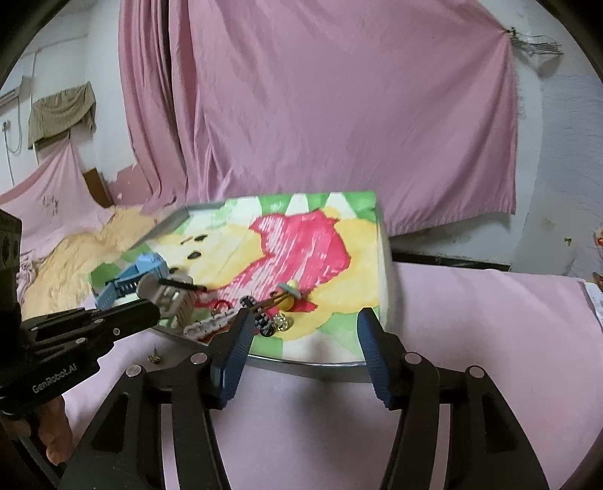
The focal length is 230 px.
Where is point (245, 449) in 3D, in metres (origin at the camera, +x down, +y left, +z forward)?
(0.131, 0.038, 0.110)

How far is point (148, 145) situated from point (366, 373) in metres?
1.854

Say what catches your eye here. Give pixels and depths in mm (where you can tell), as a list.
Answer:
- pale beaded strand [205, 327]
- pink cloth [471, 339]: 153 mm
- small sparkling ring [282, 322]

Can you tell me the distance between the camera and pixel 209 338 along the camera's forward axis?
7.18 inches

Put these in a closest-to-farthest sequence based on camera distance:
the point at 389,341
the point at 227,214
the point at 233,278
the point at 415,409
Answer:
the point at 415,409 < the point at 389,341 < the point at 233,278 < the point at 227,214

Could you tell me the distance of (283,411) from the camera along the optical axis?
0.441 ft

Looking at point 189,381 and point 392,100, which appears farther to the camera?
point 392,100

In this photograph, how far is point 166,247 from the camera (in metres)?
0.330

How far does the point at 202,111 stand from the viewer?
837 millimetres

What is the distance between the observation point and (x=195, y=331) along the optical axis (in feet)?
0.579

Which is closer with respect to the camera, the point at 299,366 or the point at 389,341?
the point at 389,341

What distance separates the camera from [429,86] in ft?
1.990

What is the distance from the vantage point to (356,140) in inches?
31.77

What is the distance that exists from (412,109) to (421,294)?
81.2 cm

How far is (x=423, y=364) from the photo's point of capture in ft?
0.227

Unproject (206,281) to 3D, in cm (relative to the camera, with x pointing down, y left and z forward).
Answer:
(3.2, 11.3, 25.5)

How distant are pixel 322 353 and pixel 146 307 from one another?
13.3 cm

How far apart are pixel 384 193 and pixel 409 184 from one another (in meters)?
0.113
